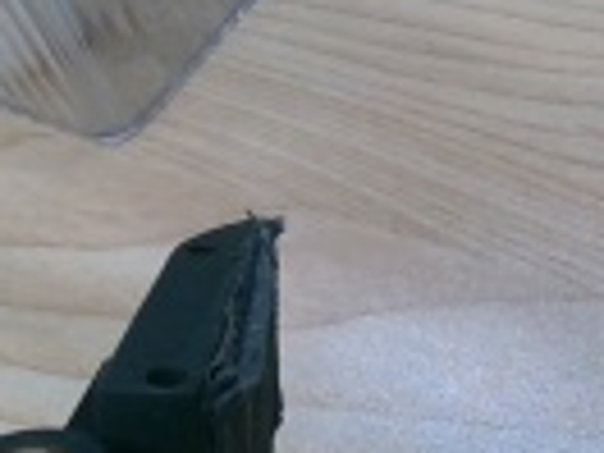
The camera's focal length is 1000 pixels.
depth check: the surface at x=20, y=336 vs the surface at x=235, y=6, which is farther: The surface at x=235, y=6
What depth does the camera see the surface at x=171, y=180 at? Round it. Approximately 18 cm
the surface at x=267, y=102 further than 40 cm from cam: No
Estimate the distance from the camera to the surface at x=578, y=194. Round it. Approximately 15 cm
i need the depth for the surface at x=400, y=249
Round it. Approximately 16 cm
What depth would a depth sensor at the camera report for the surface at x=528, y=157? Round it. Approximately 16 cm
